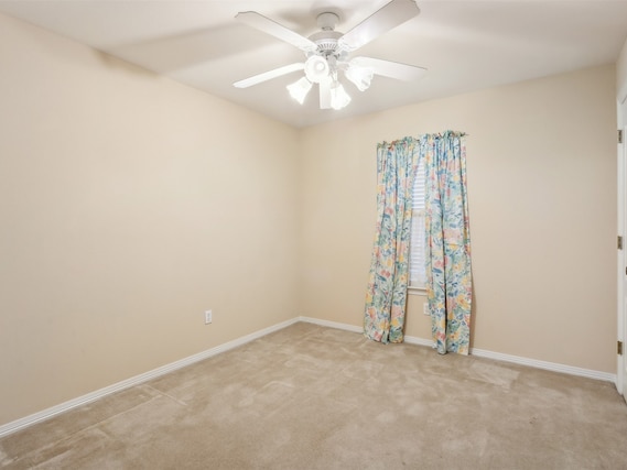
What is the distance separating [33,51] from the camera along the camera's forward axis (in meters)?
2.20

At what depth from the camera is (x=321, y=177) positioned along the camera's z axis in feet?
14.0

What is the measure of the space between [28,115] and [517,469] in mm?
3362

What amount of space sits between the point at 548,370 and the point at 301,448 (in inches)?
87.0

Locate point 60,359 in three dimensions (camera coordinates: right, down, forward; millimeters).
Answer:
(-1649, 811, 2318)

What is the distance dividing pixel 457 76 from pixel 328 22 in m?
1.39

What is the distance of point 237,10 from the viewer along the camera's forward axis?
2.05 meters

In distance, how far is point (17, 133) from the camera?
2126 millimetres

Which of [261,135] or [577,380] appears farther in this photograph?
[261,135]

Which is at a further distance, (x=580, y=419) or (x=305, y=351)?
(x=305, y=351)

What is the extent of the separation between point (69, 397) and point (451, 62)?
3577 mm

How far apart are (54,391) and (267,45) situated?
2674mm

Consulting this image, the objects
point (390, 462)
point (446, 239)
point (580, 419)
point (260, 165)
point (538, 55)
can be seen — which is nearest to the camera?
point (390, 462)

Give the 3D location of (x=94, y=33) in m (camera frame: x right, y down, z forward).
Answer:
(-1.41, -1.30, 2.29)

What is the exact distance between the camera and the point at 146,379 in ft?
9.16

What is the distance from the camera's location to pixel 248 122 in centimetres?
372

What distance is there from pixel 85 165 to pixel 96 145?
0.17 meters

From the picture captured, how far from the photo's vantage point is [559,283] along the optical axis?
2.86 m

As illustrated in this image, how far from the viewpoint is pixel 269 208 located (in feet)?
13.1

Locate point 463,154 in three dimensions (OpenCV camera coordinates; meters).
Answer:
(1.40, -0.75, 3.28)

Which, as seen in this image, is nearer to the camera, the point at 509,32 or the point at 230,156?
the point at 509,32

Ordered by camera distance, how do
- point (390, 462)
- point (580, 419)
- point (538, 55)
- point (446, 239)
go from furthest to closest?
point (446, 239), point (538, 55), point (580, 419), point (390, 462)

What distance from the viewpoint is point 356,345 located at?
3556 mm
